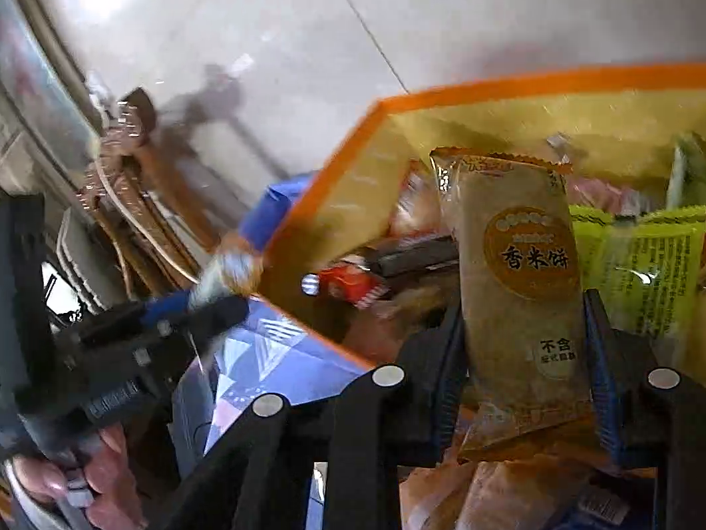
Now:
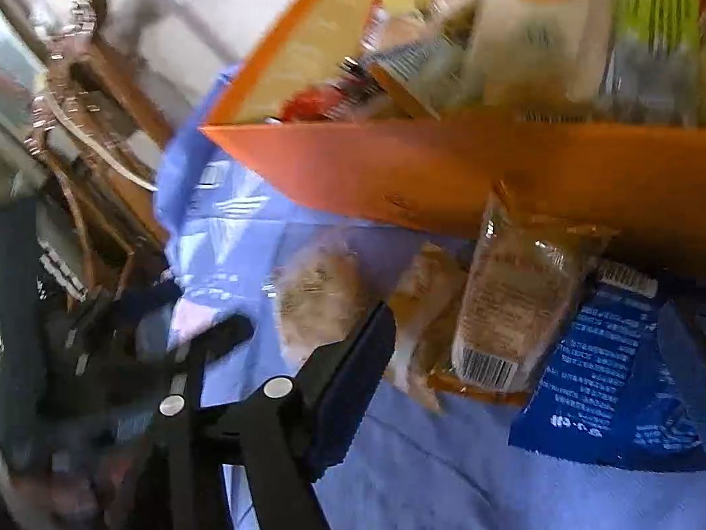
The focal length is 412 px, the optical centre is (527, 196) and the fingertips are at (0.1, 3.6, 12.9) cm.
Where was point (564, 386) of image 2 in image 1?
out of view
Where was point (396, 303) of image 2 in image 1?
[414, 483]
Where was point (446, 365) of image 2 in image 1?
out of view
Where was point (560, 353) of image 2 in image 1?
out of view
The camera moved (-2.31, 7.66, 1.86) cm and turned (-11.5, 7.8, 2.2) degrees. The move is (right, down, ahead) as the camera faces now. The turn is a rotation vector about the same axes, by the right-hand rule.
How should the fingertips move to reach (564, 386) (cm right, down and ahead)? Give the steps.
Same point in image 1: out of view, so can't triangulate
Depth ≈ 15.9 cm
Right of the camera ≈ 1.5 cm
Down from the camera ≈ 8.0 cm
From the fingertips = (right, down, depth) - fingertips = (1.5, 8.0, 15.9) - (0.1, 3.6, 12.9) = (1.4, 4.4, 3.0) cm
Between the fingers? no
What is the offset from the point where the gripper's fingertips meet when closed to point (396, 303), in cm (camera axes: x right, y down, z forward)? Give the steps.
Same point in image 1: (414, 483)
Lens distortion: too large to triangulate
Depth ≈ 19.7 cm
Right of the camera ≈ -6.7 cm
Down from the camera ≈ 5.5 cm
From the fingertips = (right, down, depth) - fingertips = (-6.7, 5.5, 19.7) - (0.1, 3.6, 12.9) = (-6.8, 1.9, 6.8) cm
Between the fingers? no
